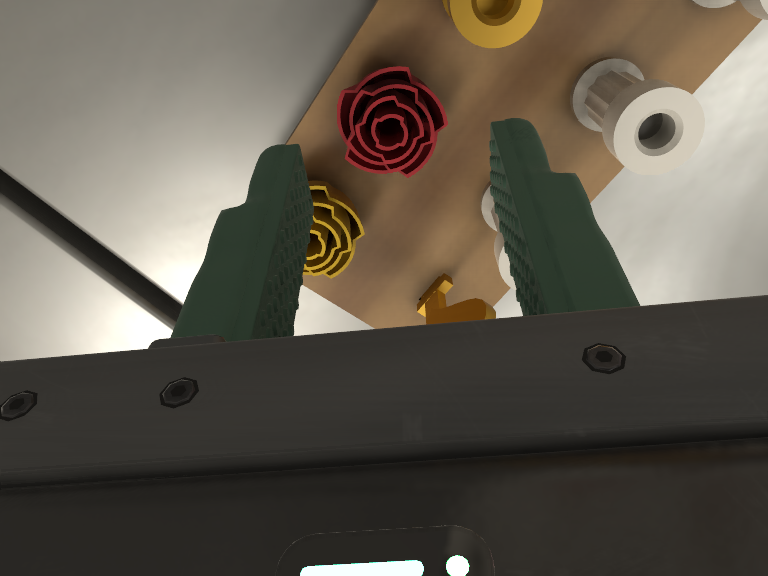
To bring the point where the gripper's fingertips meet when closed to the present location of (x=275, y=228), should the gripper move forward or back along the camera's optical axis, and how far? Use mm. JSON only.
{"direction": "back", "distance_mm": 35}

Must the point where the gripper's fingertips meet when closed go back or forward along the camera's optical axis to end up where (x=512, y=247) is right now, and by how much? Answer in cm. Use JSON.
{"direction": "back", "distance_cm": 2.9}

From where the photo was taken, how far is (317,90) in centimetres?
25.1

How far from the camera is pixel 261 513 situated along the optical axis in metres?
0.060

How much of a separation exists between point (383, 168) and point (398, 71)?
0.032m

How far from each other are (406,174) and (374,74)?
3.4cm

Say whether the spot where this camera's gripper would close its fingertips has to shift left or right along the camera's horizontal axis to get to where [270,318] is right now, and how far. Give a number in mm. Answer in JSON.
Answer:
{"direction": "left", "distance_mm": 24}

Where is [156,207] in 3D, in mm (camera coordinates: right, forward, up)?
(-102, 277, 36)

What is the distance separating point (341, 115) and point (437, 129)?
1.25 inches

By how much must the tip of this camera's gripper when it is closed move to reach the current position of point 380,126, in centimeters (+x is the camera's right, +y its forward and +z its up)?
(-0.5, 4.8, 2.3)

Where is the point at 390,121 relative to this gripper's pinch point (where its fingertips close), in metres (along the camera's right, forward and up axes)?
(-0.001, 0.049, 0.025)

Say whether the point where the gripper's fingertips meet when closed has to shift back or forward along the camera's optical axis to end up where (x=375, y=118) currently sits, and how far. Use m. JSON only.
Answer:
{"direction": "forward", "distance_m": 0.031}

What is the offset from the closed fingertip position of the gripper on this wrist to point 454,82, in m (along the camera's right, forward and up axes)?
(0.020, 0.050, 0.039)

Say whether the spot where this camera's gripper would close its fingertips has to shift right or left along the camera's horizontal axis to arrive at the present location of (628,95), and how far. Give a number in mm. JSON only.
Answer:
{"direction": "right", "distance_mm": 63}

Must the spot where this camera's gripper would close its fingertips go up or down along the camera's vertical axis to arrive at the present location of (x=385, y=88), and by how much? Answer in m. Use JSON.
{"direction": "up", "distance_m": 0.031}

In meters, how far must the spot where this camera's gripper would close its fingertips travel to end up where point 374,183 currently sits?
0.069

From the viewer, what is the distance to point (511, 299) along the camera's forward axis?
0.970ft

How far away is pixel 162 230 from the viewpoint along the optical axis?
28.3 cm

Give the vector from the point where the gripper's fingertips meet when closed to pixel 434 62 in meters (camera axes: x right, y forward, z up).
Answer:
(0.013, 0.047, 0.044)

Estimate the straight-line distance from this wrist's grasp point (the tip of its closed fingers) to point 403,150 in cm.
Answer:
4.3
